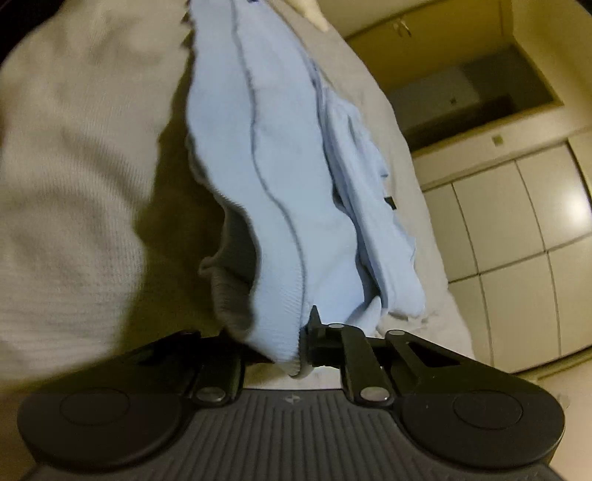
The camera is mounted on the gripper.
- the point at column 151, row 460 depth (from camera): 35 mm
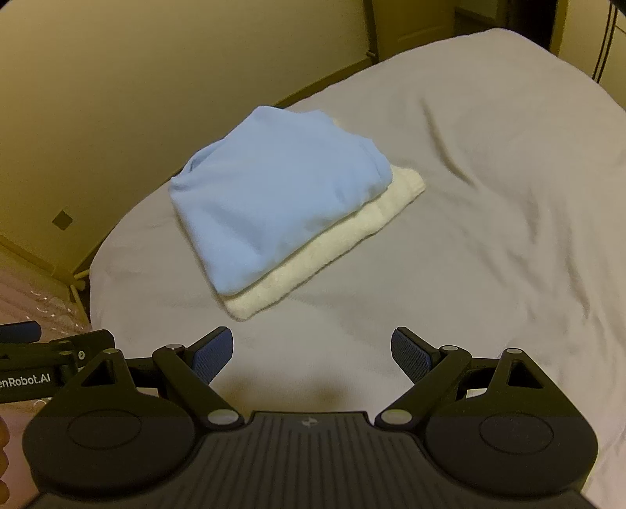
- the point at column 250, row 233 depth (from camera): 347 mm
